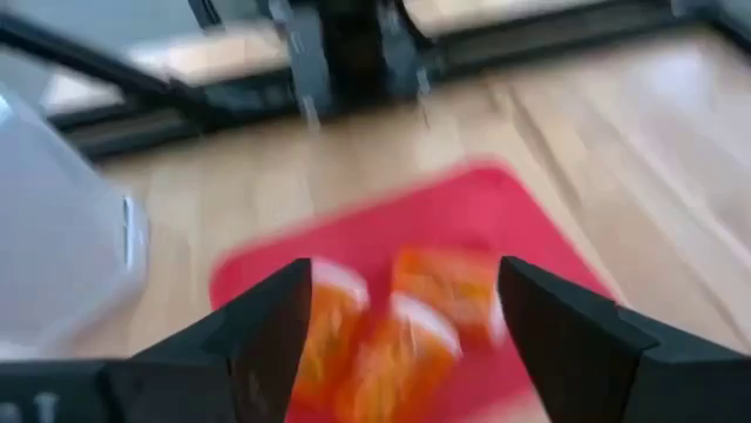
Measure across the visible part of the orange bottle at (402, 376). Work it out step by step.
True span ≈ 4.4 cm
Edges: (359, 348), (431, 394)
Span in pixels = sqrt((431 - 359)^2 + (394 - 348)^2) = 85 px
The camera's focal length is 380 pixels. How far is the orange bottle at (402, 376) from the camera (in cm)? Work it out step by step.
Distance = focal length * true span / span in pixels = 380 * 4.4 / 85 = 19.7 cm
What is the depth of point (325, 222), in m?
0.218
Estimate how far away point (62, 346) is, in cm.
25.6
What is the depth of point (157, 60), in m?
0.436
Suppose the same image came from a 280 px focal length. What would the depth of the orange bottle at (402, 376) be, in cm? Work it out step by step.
Distance = focal length * true span / span in pixels = 280 * 4.4 / 85 = 14.5 cm
